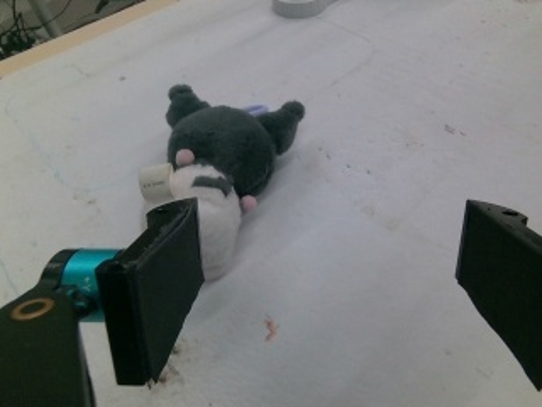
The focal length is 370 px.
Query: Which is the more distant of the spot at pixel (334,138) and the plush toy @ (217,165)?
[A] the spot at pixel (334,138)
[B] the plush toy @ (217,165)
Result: [A] the spot at pixel (334,138)
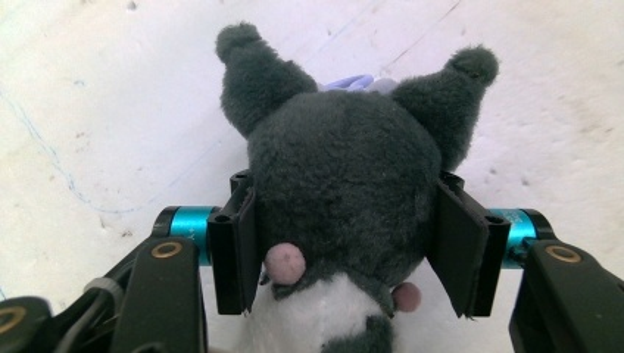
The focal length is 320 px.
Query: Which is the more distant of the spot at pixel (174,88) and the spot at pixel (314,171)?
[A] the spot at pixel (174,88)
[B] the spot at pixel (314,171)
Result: [A] the spot at pixel (174,88)
